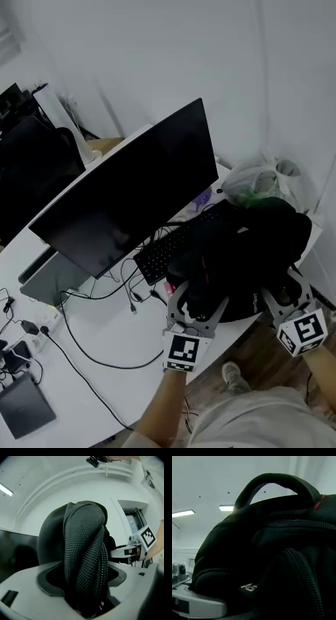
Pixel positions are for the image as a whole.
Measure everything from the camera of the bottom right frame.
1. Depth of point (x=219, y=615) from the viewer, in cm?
13.4 centimeters
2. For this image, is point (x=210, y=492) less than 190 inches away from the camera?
Yes
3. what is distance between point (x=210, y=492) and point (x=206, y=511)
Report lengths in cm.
89.9 centimeters
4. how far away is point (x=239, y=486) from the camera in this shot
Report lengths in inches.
112.4 inches
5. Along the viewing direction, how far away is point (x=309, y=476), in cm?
173.0 centimeters
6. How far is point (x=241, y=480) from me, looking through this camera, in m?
2.656 meters
